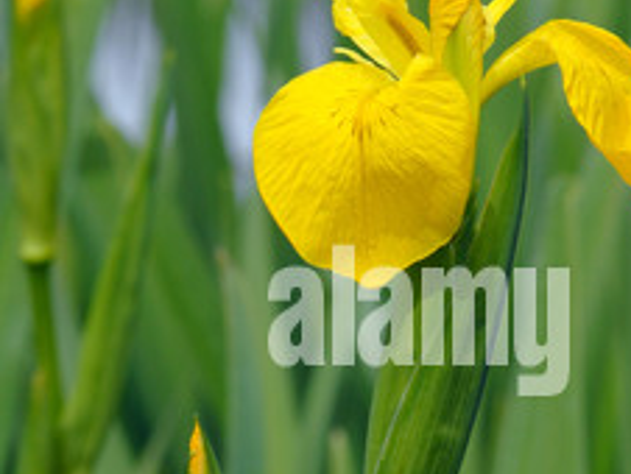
Q1. If I'm looking through this camera, how far away is the yellow iris flower?
A1. 38.5 cm

Q2. Estimate how far from the lens the green flower bud at x=431, y=425 is.
A2. 41.1 cm

